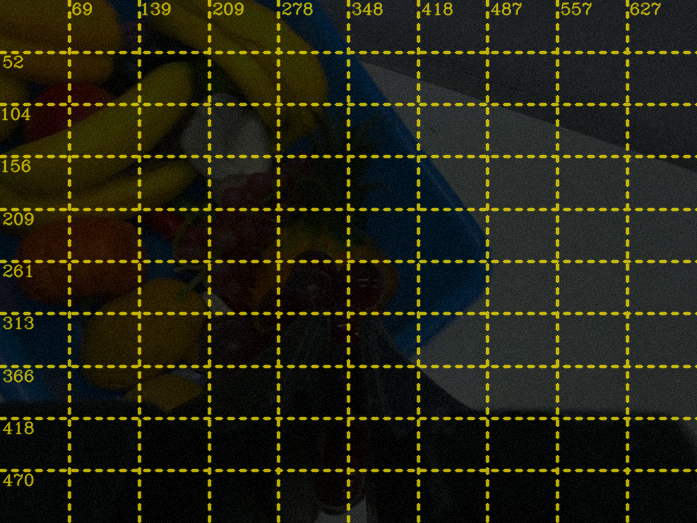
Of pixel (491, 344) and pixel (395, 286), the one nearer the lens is pixel (395, 286).
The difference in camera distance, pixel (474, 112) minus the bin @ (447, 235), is 22.0 centimetres.
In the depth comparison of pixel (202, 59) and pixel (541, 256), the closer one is pixel (202, 59).
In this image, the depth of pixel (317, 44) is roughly 37.7 centimetres.
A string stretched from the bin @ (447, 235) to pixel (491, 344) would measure 17.0 centimetres.
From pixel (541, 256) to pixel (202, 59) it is 42.0 centimetres.
